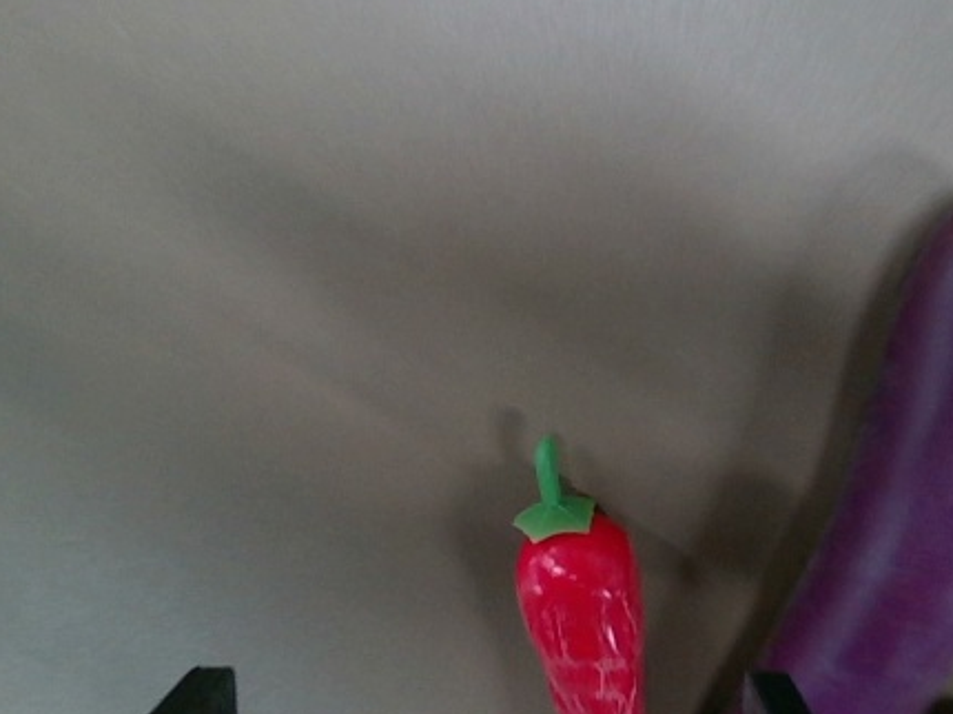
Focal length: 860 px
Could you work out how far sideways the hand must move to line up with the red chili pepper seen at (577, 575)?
That's 17 millimeters right.
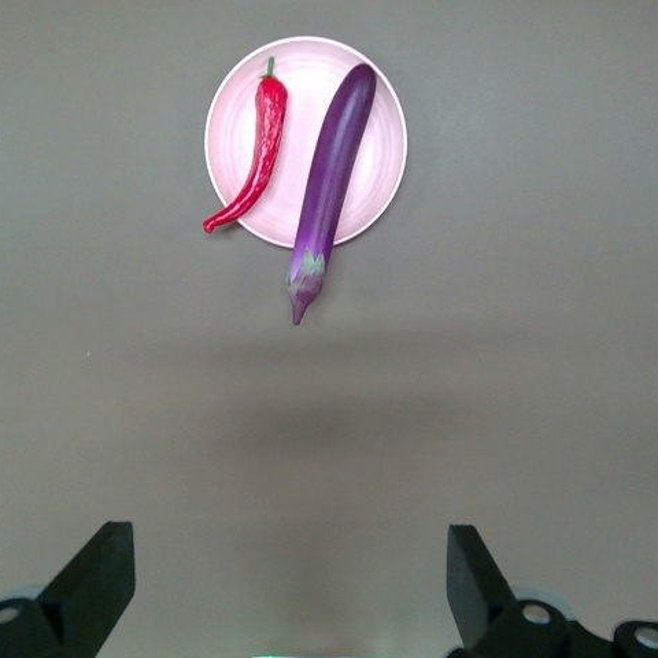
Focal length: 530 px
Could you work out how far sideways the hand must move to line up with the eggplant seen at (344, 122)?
That's 27 millimeters right.
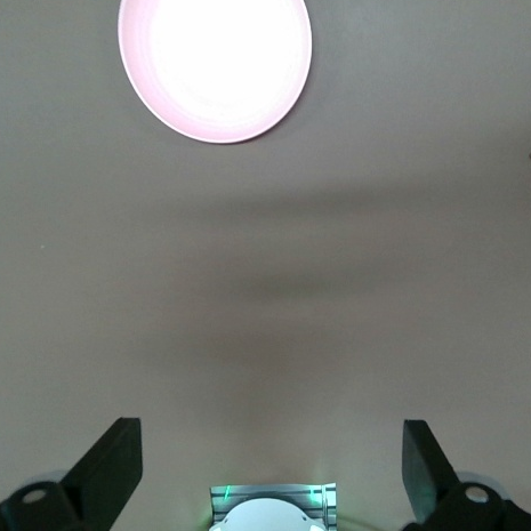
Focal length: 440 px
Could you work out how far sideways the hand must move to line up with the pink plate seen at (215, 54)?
That's 82 millimeters left.
